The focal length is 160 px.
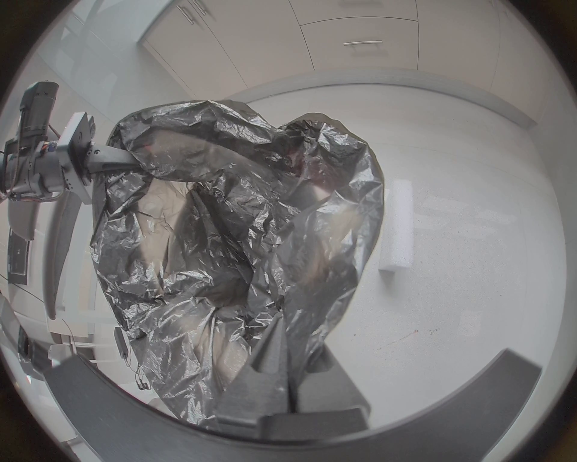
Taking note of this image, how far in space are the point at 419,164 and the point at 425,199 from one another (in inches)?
4.57

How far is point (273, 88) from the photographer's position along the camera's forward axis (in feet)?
2.162

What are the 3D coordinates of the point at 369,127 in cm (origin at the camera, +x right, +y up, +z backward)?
(27.5, 35.1, -43.0)

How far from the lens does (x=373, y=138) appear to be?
411 millimetres

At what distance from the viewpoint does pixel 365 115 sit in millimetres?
452

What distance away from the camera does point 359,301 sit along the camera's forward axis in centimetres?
29.6

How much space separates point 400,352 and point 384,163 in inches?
18.41

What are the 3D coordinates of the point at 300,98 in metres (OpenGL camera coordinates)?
(0.058, 0.655, -0.621)

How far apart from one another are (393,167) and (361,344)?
1.457 ft

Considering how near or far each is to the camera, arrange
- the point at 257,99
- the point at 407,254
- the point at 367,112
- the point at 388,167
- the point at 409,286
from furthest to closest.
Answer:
the point at 257,99, the point at 367,112, the point at 388,167, the point at 409,286, the point at 407,254

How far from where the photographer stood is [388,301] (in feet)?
0.902

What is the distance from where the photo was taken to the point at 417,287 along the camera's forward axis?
261mm

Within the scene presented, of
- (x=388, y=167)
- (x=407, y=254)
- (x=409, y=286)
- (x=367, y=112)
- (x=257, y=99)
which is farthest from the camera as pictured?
(x=257, y=99)

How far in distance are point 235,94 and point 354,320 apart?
3.844 ft

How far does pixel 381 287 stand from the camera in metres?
0.290

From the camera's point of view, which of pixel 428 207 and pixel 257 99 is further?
pixel 257 99

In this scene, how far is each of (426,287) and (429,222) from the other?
0.151 metres

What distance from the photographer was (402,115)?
40.1cm

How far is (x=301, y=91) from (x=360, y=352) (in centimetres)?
106.1

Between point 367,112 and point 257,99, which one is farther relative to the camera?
point 257,99

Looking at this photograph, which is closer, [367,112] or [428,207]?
[428,207]

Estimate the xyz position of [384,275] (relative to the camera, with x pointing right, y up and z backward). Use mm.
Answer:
(207, -94, -295)

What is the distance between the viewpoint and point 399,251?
0.223 m
